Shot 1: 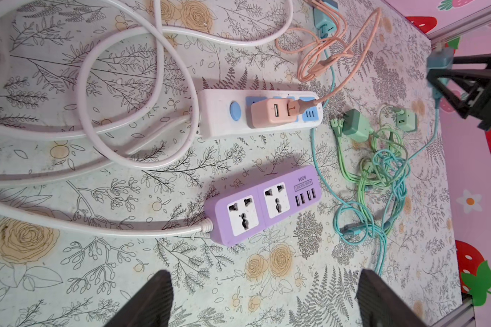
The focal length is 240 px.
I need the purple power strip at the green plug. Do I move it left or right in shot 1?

right

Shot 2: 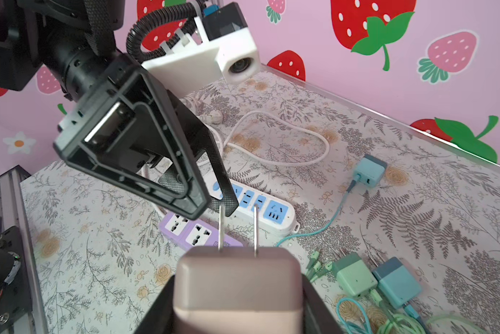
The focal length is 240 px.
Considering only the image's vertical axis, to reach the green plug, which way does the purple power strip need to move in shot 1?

up

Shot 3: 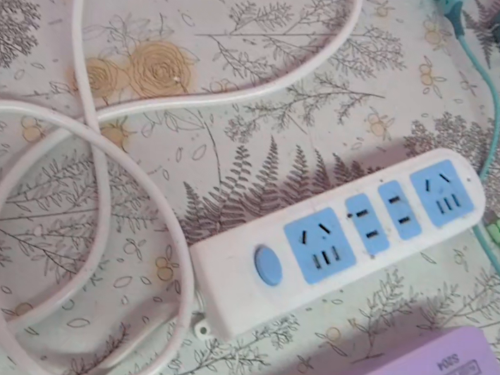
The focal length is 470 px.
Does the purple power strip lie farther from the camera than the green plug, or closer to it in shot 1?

closer

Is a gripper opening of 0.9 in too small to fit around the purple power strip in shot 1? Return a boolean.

True

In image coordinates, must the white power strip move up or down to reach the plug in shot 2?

down

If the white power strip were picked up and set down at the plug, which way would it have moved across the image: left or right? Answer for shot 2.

right

